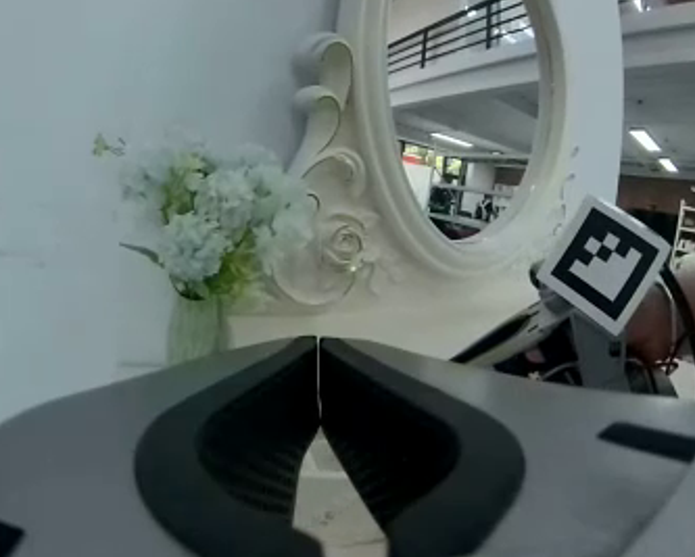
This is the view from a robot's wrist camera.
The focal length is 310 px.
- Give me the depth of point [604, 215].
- approx. 16.9cm
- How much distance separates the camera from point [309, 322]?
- approx. 38.3cm
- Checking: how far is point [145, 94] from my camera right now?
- approx. 25.3cm
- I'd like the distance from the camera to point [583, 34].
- approx. 54.4cm
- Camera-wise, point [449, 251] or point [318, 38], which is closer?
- point [318, 38]
